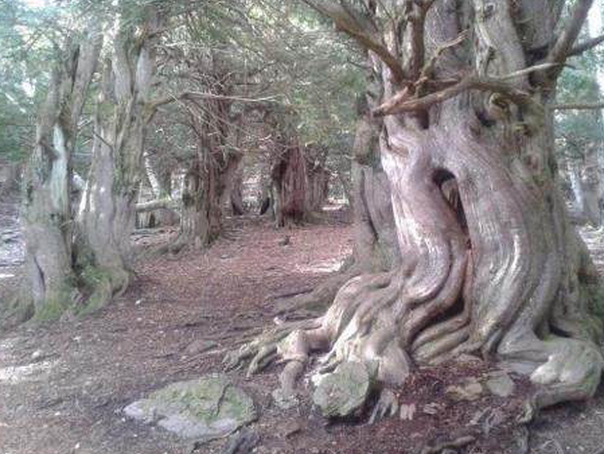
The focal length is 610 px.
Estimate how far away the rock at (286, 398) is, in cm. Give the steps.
Opposite edges: (271, 396), (297, 396)
Actual size ~ 18.8 cm
Apparent size = 297 - 271 = 26 px
Distance = focal length * actual size / apparent size = 610 * 18.8 / 26 = 441.1 cm
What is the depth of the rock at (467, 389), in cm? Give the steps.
Opposite edges: (446, 394), (483, 385)
Actual size ~ 25.6 cm
Apparent size = sqrt((483 - 446)**2 + (394 - 385)**2) = 38 px
Distance = focal length * actual size / apparent size = 610 * 25.6 / 38 = 410.9 cm
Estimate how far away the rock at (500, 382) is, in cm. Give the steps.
Opposite edges: (485, 384), (515, 384)
Actual size ~ 20.7 cm
Apparent size = 515 - 485 = 30 px
Distance = focal length * actual size / apparent size = 610 * 20.7 / 30 = 420.9 cm
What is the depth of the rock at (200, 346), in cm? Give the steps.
Opposite edges: (184, 350), (216, 341)
Actual size ~ 31.4 cm
Apparent size = sqrt((216 - 184)**2 + (350 - 341)**2) = 33 px
Distance = focal length * actual size / apparent size = 610 * 31.4 / 33 = 580.4 cm
